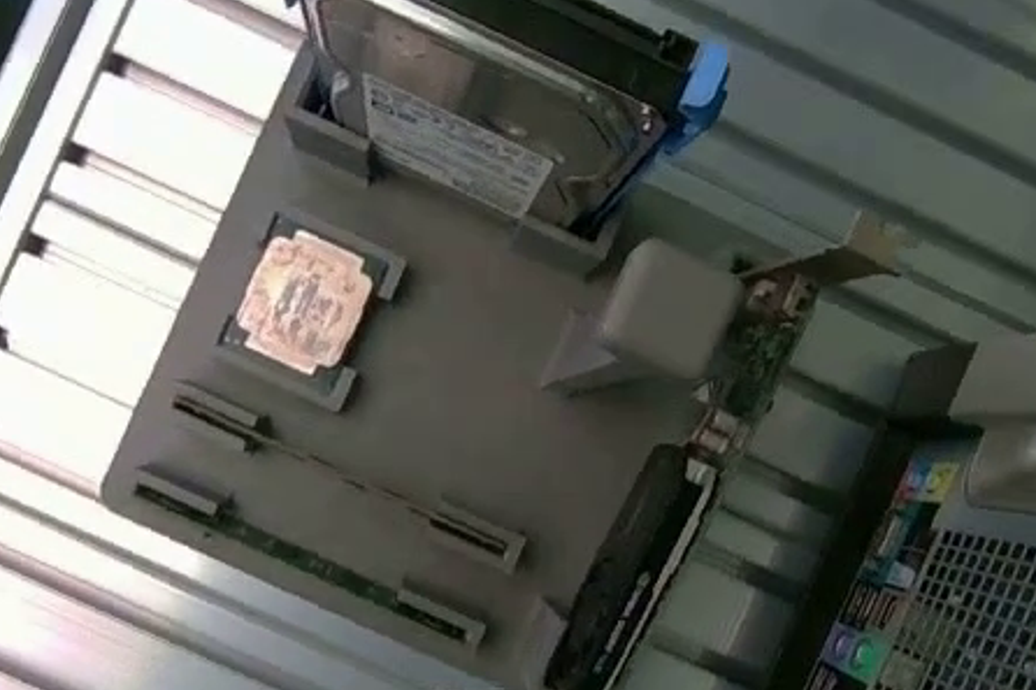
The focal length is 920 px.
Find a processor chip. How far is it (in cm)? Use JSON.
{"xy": [307, 289], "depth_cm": 34.8}
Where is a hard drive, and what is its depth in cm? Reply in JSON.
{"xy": [493, 84], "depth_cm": 23.4}
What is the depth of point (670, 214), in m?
0.364
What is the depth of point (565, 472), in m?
0.362
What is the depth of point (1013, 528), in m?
0.285
